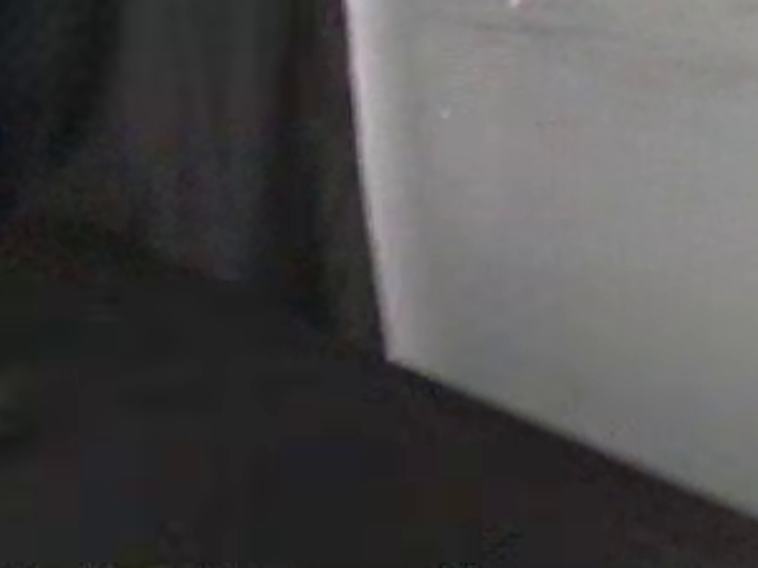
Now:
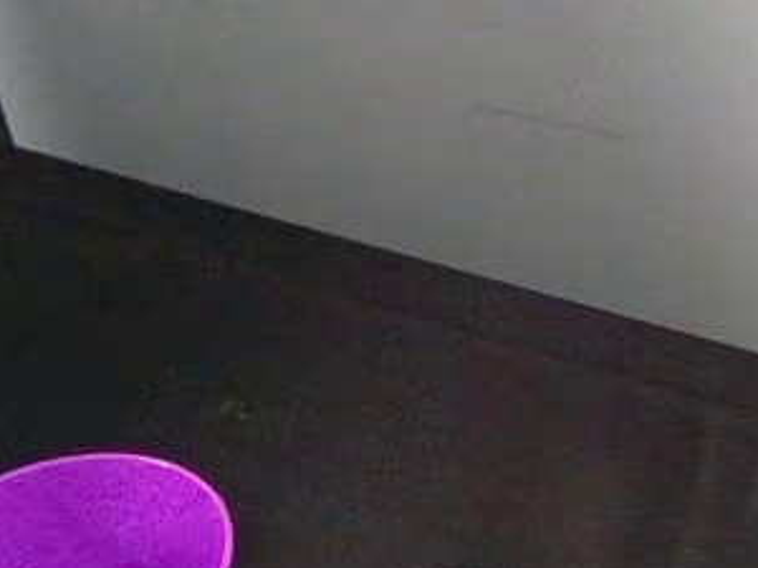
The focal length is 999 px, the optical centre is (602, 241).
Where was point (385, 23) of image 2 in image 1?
[739, 260]
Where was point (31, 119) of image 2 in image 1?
[402, 316]
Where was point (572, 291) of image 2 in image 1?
out of view
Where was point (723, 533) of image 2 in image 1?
out of view
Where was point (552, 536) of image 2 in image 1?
out of view
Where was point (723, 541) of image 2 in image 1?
out of view
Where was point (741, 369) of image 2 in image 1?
out of view
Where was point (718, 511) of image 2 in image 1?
out of view
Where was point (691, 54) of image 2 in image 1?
out of view
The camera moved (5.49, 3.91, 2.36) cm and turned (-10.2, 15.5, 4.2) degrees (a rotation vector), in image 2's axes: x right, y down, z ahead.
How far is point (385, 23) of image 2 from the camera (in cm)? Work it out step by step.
Match in image 1: (739, 260)
Lens distortion: small
Corrected for the turn = (739, 260) rotated by (10.2, -15.5, -4.2) degrees = (461, 80)
Disparity in x = 461 - 385 = 76 px
Pixels from centre = 461 - 602 = -141 px
Depth = (focal length * move right - pixels from centre * move ahead) / disparity = (999 * 5.49 - (-141) * 2.36) / 76 = (5484.51 - (-332.76)) / 76 = 5817.27 / 76 = 76.5 cm
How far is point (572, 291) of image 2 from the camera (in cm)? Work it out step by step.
Match in image 1: out of view, so can't triangulate
Depth ~ 80.1 cm
